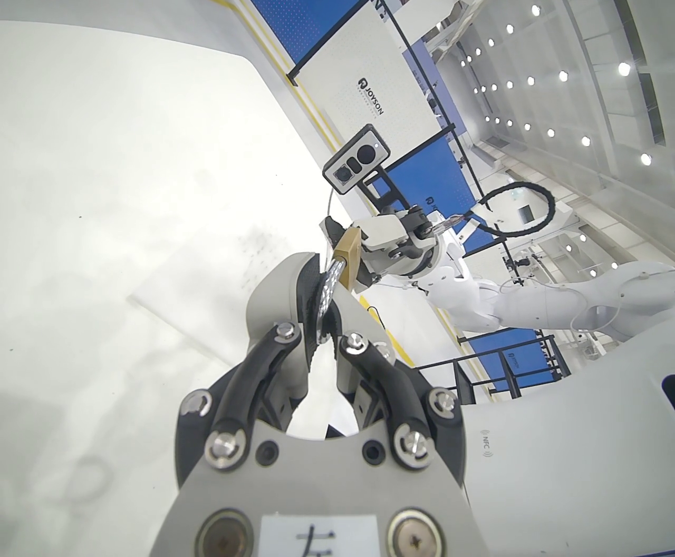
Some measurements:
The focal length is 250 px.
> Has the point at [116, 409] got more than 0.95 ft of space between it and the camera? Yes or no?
No
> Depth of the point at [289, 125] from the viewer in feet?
I'd estimate 2 ft.
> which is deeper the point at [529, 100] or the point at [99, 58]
I think the point at [529, 100].
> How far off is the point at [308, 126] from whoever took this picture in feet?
It's 8 ft away.
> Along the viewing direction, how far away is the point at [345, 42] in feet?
The point at [345, 42] sits about 8 ft away.
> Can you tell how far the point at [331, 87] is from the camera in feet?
The depth is 9 ft.
